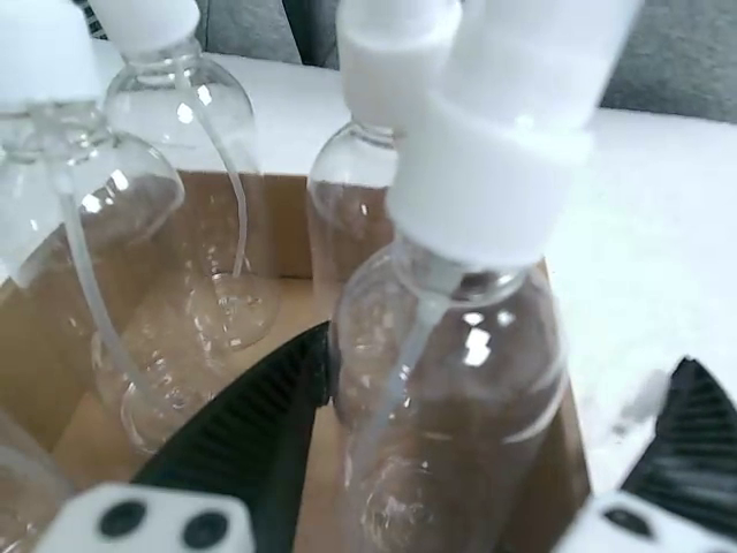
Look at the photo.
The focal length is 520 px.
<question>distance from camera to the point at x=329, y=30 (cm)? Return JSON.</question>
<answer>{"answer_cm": 34.2}</answer>
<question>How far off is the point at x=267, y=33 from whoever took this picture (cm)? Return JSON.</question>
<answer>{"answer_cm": 35.1}</answer>
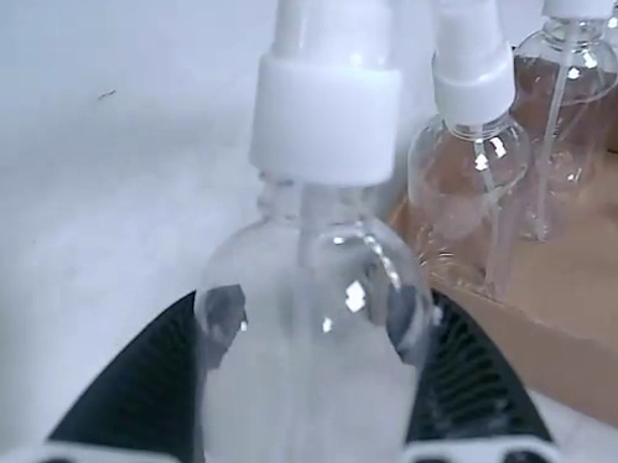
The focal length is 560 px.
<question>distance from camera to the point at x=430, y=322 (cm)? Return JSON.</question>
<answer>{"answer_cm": 10.5}</answer>
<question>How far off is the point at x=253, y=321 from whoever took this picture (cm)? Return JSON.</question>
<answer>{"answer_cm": 9.8}</answer>
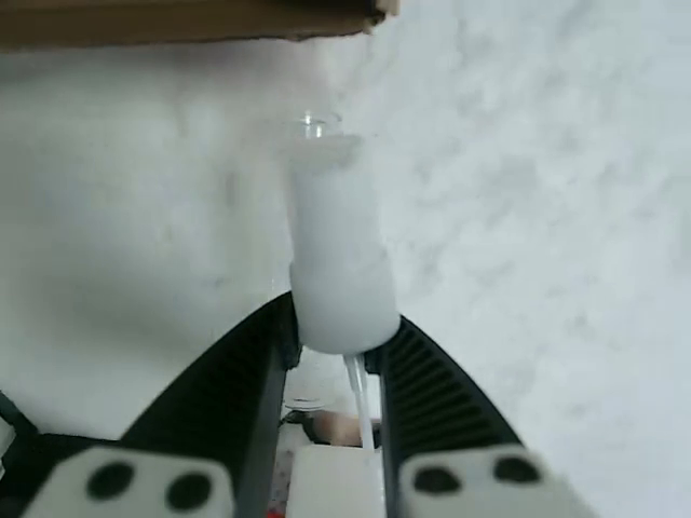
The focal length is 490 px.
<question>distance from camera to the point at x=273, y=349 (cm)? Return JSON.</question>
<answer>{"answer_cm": 11.7}</answer>
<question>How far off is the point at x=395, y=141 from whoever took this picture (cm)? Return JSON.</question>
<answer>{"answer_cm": 18.1}</answer>
